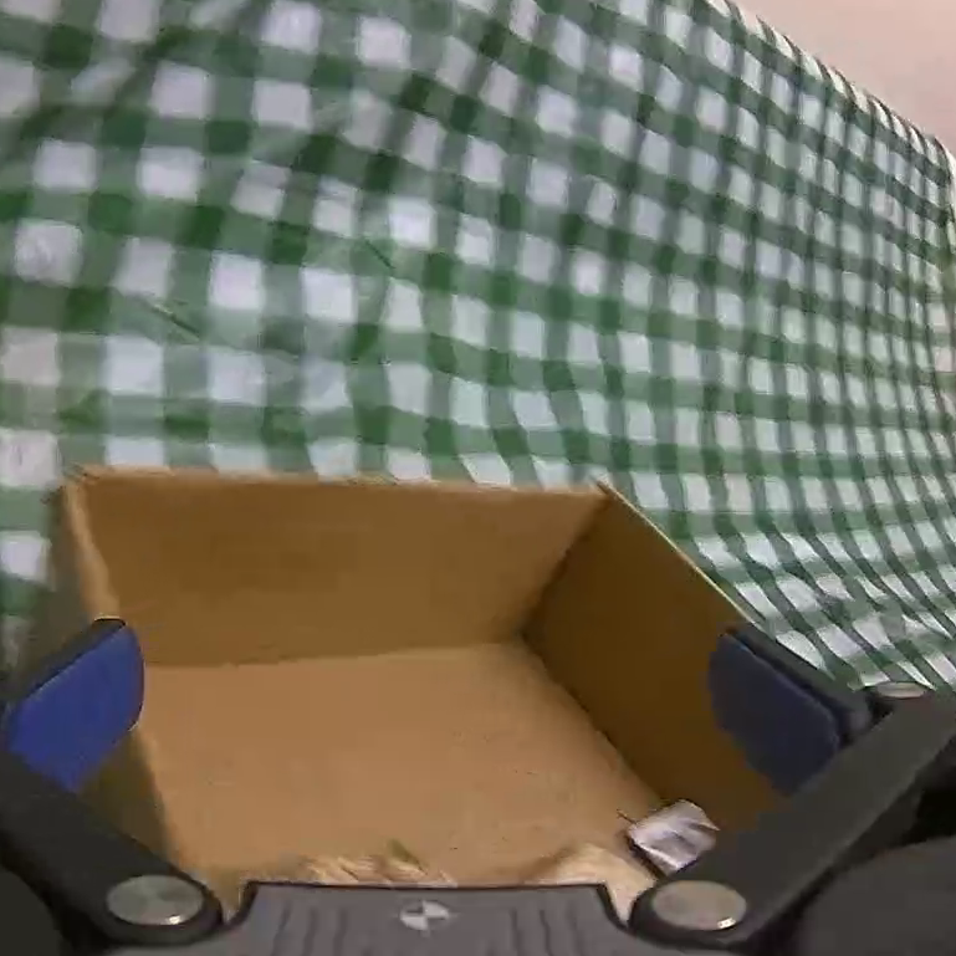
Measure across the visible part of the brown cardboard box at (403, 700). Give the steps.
Real span ≈ 15.3 cm
Edge pixels: (401, 844), (408, 485)
Span in pixels = √((408 − 401)² + (844 − 485)²) = 359 px
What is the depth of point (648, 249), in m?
0.765
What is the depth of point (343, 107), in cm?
55.8
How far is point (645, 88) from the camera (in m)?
0.732
